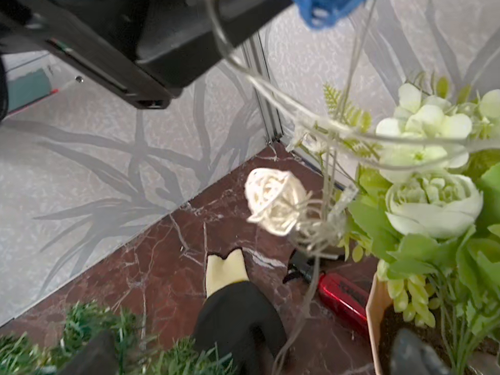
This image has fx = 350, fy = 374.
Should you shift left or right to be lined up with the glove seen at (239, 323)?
left

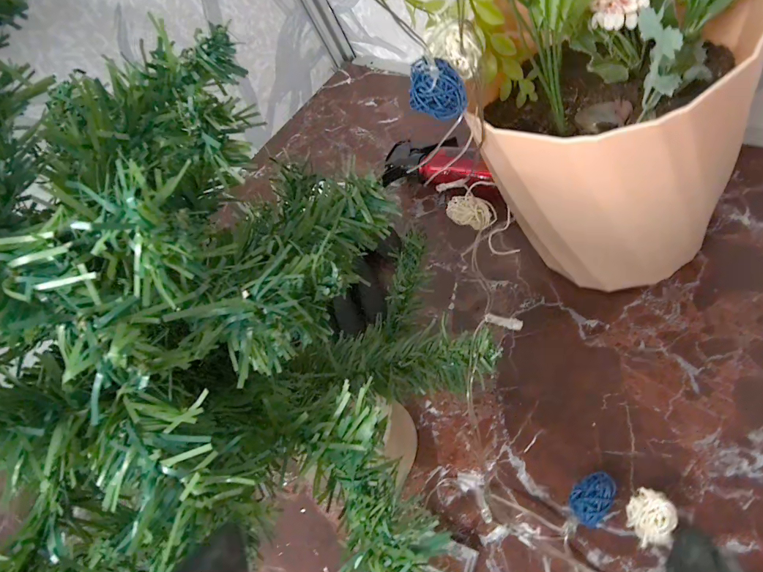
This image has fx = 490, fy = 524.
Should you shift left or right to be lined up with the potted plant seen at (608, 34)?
right

